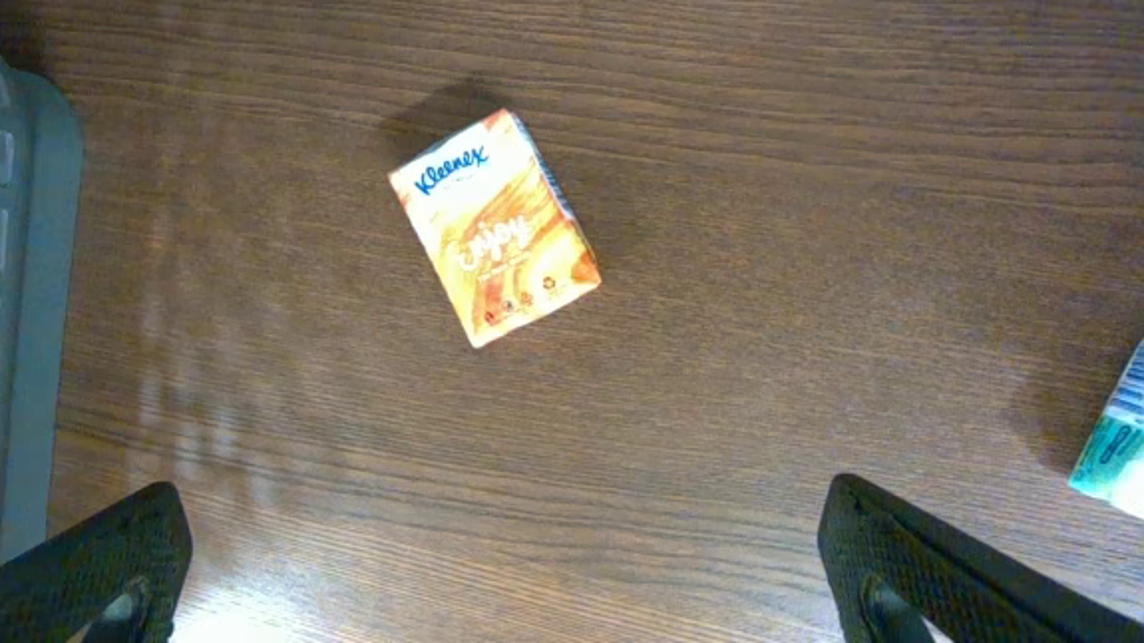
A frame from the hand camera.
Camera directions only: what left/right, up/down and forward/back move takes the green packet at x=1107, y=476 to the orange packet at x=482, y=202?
Left 207 millimeters, then up 94 millimeters, then forward 26 millimeters

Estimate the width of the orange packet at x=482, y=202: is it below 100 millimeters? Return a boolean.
True

